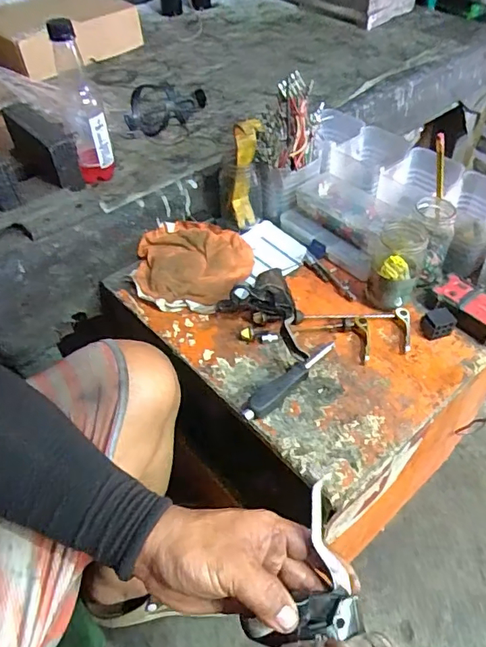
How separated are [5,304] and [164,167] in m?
0.311

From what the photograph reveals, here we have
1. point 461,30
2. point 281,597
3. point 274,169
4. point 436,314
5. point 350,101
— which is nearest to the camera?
point 281,597

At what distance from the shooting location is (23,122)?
665 mm

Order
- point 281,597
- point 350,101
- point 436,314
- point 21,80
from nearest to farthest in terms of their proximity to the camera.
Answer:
point 281,597 → point 436,314 → point 21,80 → point 350,101

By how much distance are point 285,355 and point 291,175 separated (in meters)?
0.284

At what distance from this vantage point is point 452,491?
0.954 meters

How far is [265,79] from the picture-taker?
941 mm

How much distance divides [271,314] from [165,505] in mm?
299

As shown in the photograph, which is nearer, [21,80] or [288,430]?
[288,430]

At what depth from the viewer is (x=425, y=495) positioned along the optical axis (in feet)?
3.122

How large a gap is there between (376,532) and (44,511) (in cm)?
68.0

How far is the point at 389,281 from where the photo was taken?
61.6 centimetres

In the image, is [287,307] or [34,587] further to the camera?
[287,307]

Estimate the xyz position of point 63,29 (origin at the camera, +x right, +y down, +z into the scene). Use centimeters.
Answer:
(-21.3, -34.8, 60.5)

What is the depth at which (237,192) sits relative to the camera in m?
0.737

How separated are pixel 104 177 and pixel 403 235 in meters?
0.424

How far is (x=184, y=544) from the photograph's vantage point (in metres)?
0.356

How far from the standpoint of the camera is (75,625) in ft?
1.797

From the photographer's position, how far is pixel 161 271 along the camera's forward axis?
26.95 inches

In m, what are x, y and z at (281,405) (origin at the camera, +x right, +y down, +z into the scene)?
(0.043, 0.091, 0.549)

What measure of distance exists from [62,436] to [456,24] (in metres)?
1.163

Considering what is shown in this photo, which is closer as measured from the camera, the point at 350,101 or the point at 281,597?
the point at 281,597

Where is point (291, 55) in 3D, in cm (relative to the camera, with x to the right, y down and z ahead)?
(10.0, -54.3, 102.4)
